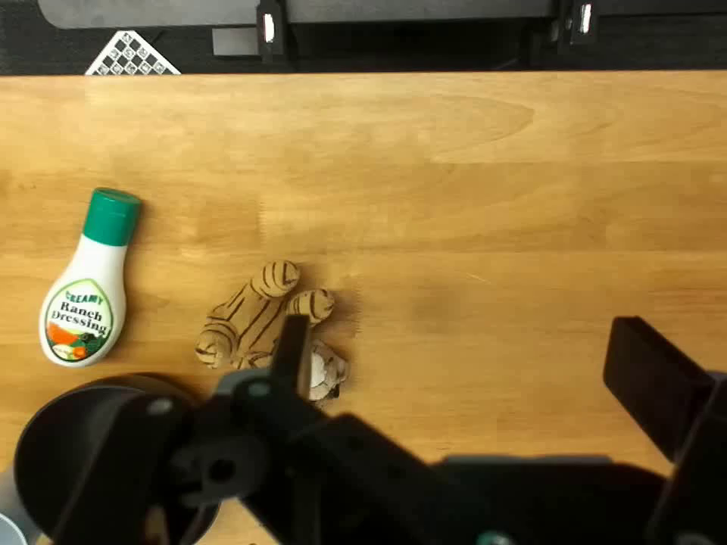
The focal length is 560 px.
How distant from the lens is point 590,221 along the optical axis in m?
0.480

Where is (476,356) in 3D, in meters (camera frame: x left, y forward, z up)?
(-0.103, 0.508, -0.077)

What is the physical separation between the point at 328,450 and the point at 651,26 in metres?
1.421

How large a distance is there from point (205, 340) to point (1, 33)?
118.8cm

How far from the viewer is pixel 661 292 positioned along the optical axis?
498mm

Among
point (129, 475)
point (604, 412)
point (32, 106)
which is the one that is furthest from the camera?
point (604, 412)

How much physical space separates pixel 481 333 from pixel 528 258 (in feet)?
0.259

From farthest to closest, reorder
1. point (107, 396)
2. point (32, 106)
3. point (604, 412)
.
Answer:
point (604, 412) > point (107, 396) > point (32, 106)

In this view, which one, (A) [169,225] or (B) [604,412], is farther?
(B) [604,412]

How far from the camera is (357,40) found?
45.66 inches

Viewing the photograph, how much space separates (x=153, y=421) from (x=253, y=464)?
0.079ft

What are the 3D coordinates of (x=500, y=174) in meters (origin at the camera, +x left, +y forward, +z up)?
(-0.115, 0.468, 0.082)

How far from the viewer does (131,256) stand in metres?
0.476

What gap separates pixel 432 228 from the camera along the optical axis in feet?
1.568

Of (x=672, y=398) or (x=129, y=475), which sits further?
(x=672, y=398)

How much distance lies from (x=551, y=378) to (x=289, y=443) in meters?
0.466

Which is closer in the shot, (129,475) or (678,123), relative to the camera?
(129,475)

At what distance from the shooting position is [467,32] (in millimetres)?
1152

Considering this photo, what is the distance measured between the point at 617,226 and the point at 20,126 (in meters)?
0.505

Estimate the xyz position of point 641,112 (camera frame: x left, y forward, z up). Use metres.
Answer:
(-0.227, 0.460, 0.131)

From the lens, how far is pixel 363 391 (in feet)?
1.686

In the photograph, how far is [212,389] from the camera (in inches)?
20.03

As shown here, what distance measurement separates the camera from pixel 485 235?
18.94 inches
